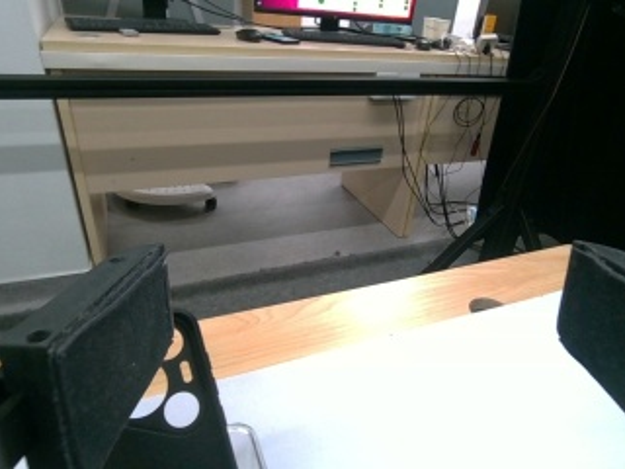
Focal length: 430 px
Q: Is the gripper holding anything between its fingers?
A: No, nothing
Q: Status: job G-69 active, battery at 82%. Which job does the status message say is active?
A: The active job is G-69.
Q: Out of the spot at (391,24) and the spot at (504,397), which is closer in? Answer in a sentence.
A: Measured from the camera, the closer of the spot at (391,24) and the spot at (504,397) is the spot at (504,397).
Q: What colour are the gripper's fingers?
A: Black
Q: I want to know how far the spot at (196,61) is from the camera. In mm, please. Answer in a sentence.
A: In camera coordinates, the spot at (196,61) has a depth of 1144 mm.
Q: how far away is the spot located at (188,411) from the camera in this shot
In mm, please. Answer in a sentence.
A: The spot located at (188,411) appears at a camera distance of 221 mm.
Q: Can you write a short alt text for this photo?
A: A gripper's view over a work table, with an office desk, a monitor and hanging cables in the background.
